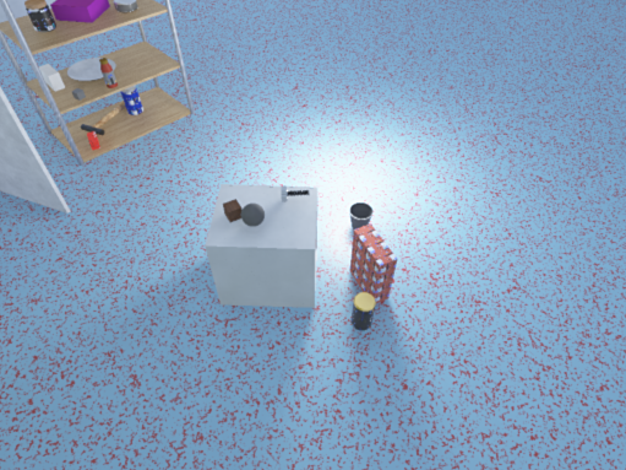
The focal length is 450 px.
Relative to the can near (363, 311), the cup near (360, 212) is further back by 1.3 feet.
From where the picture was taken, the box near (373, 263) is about 4.4 feet away.
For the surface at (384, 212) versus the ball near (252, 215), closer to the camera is the ball near (252, 215).
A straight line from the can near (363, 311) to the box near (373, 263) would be 0.5 feet long.
